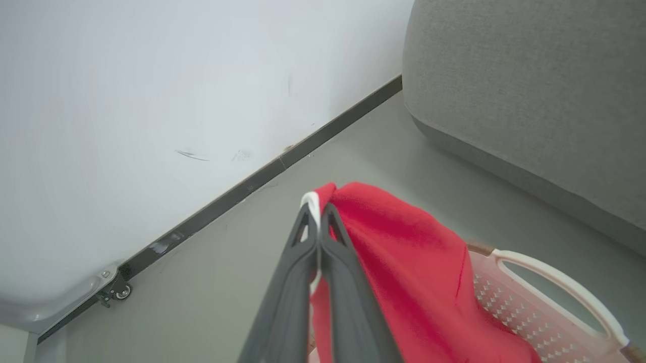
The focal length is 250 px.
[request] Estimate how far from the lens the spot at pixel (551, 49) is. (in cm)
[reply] Roughly 23.7 centimeters.
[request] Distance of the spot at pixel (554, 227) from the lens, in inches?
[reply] Somewhere near 15.4 inches.
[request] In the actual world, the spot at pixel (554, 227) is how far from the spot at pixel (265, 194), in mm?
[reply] About 588 millimeters apart.
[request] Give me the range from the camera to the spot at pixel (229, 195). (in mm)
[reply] Somewhere near 621 millimeters.
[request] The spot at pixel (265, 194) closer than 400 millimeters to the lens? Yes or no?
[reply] no
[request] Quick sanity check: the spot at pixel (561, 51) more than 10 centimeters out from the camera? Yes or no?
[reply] yes
